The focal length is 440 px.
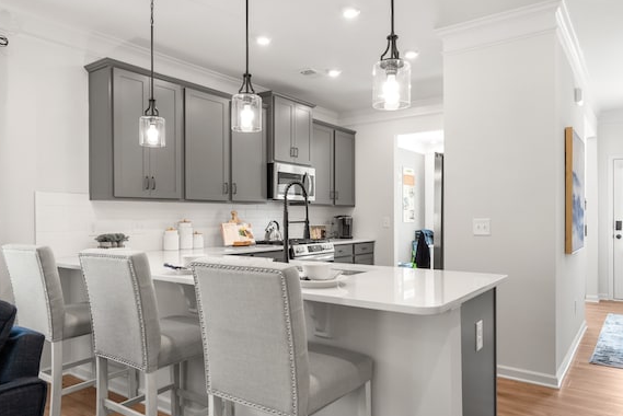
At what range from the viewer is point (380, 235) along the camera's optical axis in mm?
5972

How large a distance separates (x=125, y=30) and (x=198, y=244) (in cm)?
192

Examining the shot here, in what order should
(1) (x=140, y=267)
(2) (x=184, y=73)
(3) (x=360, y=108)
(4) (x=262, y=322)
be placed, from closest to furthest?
(4) (x=262, y=322) < (1) (x=140, y=267) < (2) (x=184, y=73) < (3) (x=360, y=108)

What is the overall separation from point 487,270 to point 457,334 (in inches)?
72.2

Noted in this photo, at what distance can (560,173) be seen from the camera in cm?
316

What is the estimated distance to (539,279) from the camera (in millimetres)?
3133

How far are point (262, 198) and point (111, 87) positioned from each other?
184 cm

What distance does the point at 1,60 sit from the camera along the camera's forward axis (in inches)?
122

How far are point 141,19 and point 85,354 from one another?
253 centimetres

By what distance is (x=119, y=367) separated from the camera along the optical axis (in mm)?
2967

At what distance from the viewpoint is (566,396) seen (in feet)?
9.47

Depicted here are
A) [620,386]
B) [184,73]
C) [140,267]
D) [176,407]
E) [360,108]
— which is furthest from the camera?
[360,108]

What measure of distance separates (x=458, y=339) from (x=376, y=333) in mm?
337

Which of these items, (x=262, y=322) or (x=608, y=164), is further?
(x=608, y=164)

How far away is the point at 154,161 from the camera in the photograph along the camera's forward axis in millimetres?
3662

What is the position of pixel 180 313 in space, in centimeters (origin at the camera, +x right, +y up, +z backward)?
(-77, -62, -261)

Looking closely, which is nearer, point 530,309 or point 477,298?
point 477,298

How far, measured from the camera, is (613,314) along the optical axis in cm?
523

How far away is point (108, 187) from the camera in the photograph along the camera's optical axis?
11.1 ft

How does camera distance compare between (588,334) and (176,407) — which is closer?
(176,407)

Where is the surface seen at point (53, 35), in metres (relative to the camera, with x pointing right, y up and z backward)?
(-1.93, 1.29, -3.34)

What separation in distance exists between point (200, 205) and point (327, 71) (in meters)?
1.87

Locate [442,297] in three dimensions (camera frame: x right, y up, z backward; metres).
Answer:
(0.48, -0.32, -1.60)
